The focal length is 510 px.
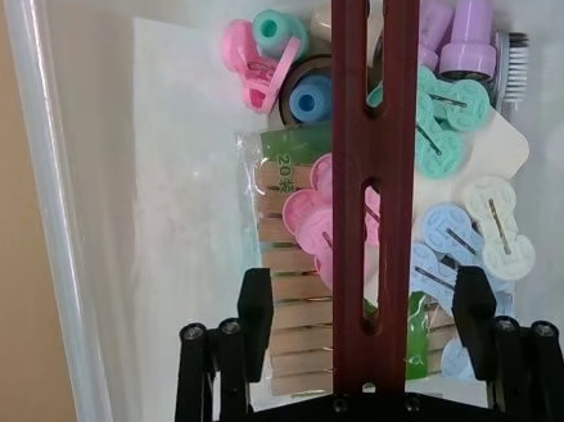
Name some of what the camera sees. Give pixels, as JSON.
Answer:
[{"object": "handle", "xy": [375, 155]}]

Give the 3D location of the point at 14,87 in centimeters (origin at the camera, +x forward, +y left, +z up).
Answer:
(35.7, 17.8, 8.2)

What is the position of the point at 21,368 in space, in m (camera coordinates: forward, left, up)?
(0.415, 0.208, -0.127)

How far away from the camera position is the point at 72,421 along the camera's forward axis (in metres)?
0.418

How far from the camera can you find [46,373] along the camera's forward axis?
411 mm

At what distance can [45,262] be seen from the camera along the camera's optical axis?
1.269 ft

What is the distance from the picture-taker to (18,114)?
14.22 inches

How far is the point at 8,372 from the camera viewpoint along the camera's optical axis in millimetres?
418

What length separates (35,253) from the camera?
38.6cm

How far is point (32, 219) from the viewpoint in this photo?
380 mm

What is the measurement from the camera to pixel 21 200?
377 millimetres
